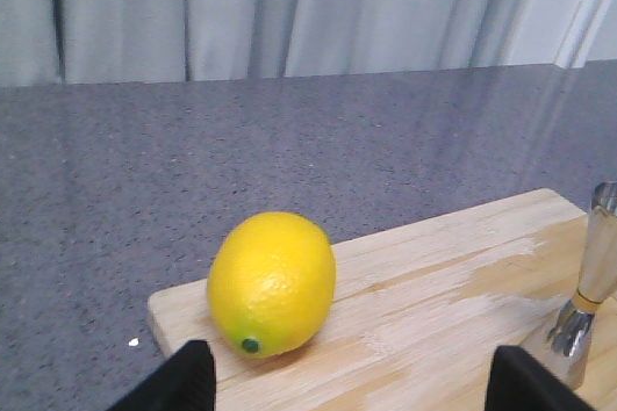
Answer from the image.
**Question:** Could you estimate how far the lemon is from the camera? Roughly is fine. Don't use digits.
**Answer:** Two hundred seventy-six millimetres

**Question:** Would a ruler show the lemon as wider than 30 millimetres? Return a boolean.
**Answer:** True

